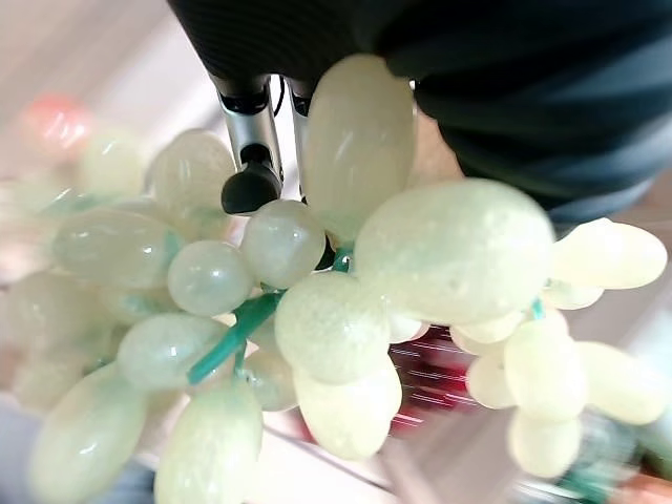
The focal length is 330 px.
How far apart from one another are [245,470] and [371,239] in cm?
6.5

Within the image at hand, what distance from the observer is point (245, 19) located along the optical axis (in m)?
0.061

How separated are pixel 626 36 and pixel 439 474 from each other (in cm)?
38.0

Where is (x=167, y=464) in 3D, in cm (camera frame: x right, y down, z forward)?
(-4.2, 4.6, 7.9)

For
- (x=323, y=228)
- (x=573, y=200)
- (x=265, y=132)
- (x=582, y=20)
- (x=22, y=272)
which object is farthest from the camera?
(x=22, y=272)

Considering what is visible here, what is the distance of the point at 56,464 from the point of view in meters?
0.077

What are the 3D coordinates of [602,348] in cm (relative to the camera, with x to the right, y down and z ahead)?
(9.3, 2.7, 11.8)

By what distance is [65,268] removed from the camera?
0.076 meters

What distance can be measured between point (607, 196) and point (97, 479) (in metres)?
0.128

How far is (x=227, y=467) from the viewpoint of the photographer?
79 millimetres

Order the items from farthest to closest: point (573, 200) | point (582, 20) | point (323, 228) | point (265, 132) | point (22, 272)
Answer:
point (22, 272) → point (265, 132) → point (323, 228) → point (573, 200) → point (582, 20)

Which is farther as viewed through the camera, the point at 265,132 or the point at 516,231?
the point at 265,132

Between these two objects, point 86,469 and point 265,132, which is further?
point 265,132

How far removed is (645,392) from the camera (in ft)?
0.346

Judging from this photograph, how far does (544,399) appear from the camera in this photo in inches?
4.18

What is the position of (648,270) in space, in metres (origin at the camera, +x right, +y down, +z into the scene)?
(0.094, -0.001, 0.101)

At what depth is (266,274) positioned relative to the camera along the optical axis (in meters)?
0.086

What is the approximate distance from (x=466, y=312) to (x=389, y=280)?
1.6 cm

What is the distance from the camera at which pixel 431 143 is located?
0.213ft

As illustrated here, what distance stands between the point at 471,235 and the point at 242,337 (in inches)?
2.49

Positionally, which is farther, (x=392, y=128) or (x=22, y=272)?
(x=22, y=272)

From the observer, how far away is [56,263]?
76 millimetres

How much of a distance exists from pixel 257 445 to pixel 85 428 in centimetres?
4.3
